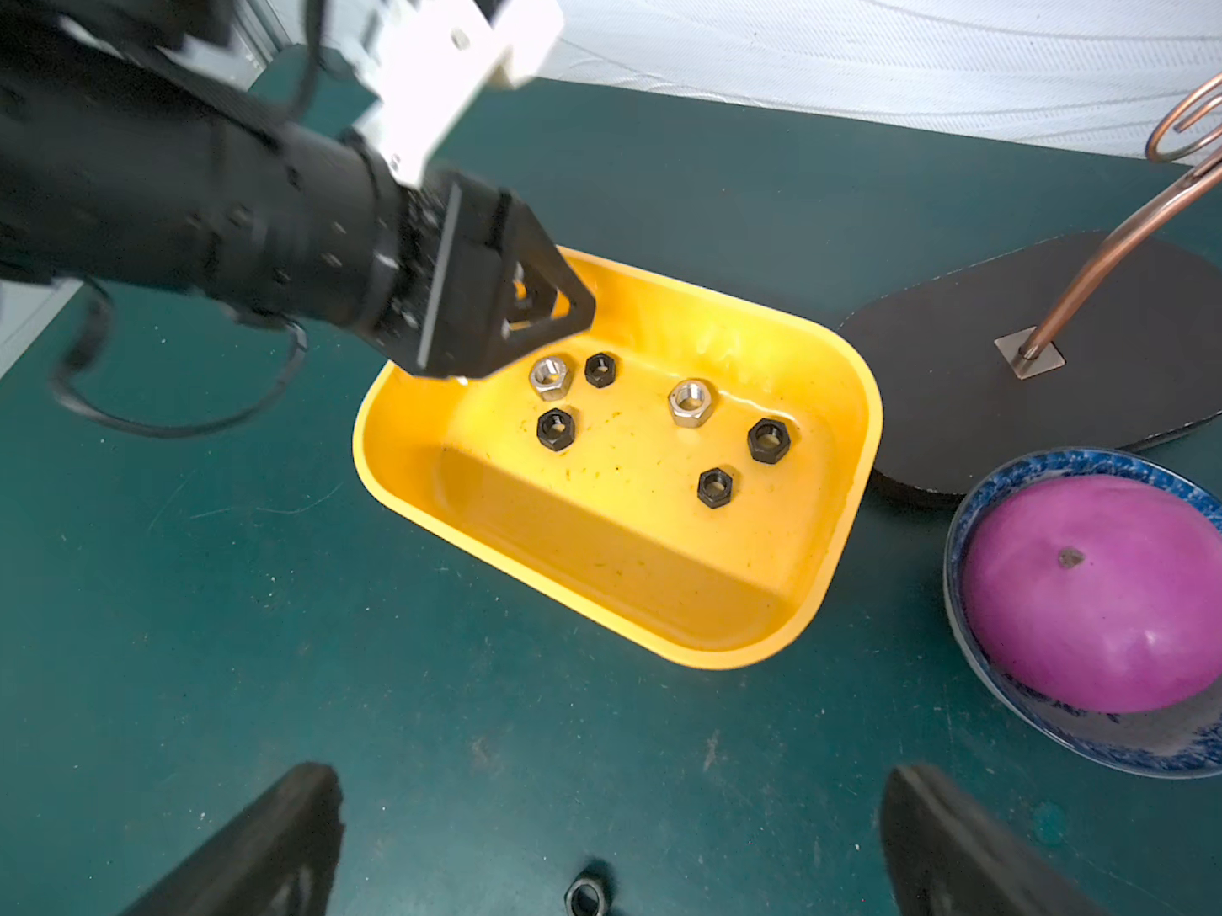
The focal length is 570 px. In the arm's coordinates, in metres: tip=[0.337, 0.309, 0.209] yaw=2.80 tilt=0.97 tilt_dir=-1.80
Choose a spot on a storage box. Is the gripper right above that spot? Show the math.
Storage box: at (614, 545)
Spot straight below the gripper: (665, 806)
Error right in the picture ~ -0.022 m
Error up in the picture ~ 0.119 m
Picture right, in the arm's axes = (cos(yaw), sin(yaw)) = (cos(2.80), sin(2.80)) = (-0.942, 0.335)
Picture up, in the arm's axes = (-sin(yaw), cos(yaw)) = (-0.335, -0.942)
Move = error right * picture right + error up * picture up = -0.022 * (-0.942, 0.335) + 0.119 * (-0.335, -0.942) = (-0.019, -0.119) m
Goal = tip + move = (0.337, 0.309) + (-0.019, -0.119) = (0.318, 0.190) m
Length of the move = sqrt((-0.019)**2 + (-0.119)**2) = 0.121 m
Lined up (within 0.02 m)? 0.121 >= 0.02, so no
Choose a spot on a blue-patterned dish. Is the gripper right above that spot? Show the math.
Blue-patterned dish: at (1217, 737)
Spot straight below the gripper: (665, 806)
Error right in the picture ~ 0.199 m
Error up in the picture ~ 0.021 m
Picture right, in the arm's axes = (cos(yaw), sin(yaw)) = (cos(2.80), sin(2.80)) = (-0.942, 0.335)
Picture up, in the arm's axes = (-sin(yaw), cos(yaw)) = (-0.335, -0.942)
Move = error right * picture right + error up * picture up = 0.199 * (-0.942, 0.335) + 0.021 * (-0.335, -0.942) = (-0.194, 0.047) m
Goal = tip + move = (0.337, 0.309) + (-0.194, 0.047) = (0.143, 0.356) m
Length of the move = sqrt((-0.194)**2 + 0.047**2) = 0.200 m
Lined up (within 0.02 m)? 0.200 >= 0.02, so no
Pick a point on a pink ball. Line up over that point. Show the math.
Pink ball: at (1103, 588)
Spot straight below the gripper: (665, 806)
Error right in the picture ~ 0.162 m
Error up in the picture ~ 0.064 m
Picture right, in the arm's axes = (cos(yaw), sin(yaw)) = (cos(2.80), sin(2.80)) = (-0.942, 0.335)
Picture up, in the arm's axes = (-sin(yaw), cos(yaw)) = (-0.335, -0.942)
Move = error right * picture right + error up * picture up = 0.162 * (-0.942, 0.335) + 0.064 * (-0.335, -0.942) = (-0.174, -0.006) m
Goal = tip + move = (0.337, 0.309) + (-0.174, -0.006) = (0.163, 0.303) m
Length of the move = sqrt((-0.174)**2 + (-0.006)**2) = 0.174 m
Lined up already (within 0.02 m)? 0.174 >= 0.02, so no
